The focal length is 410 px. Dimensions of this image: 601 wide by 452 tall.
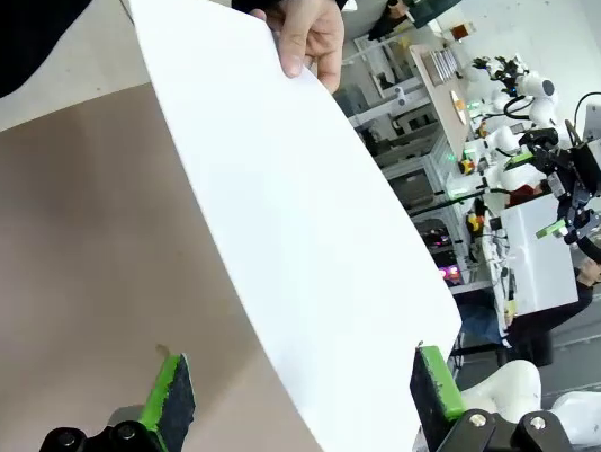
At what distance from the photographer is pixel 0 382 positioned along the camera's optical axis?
22.2 centimetres

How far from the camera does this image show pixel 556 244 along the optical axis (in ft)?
6.12

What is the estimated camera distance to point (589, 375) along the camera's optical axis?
2.86 metres

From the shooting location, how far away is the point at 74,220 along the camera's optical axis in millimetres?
311

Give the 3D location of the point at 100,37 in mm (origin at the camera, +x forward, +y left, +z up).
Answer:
(1351, 778, 748)

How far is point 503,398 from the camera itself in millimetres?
690

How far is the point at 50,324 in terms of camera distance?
10.63 inches

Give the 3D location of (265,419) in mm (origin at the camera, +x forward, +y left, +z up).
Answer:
(426, 39, -220)

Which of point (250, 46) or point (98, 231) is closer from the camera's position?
point (250, 46)

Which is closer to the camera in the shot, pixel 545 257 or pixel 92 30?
pixel 92 30

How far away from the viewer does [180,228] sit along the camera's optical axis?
405 mm

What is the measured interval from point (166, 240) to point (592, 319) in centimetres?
438.0

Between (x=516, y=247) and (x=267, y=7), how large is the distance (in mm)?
2177

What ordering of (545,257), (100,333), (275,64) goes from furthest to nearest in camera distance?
(545,257)
(100,333)
(275,64)

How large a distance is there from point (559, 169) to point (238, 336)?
44.5cm

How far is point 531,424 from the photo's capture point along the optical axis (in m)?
0.09

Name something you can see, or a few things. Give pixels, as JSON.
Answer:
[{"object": "sheet", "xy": [293, 215]}]

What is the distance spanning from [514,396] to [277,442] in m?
0.52
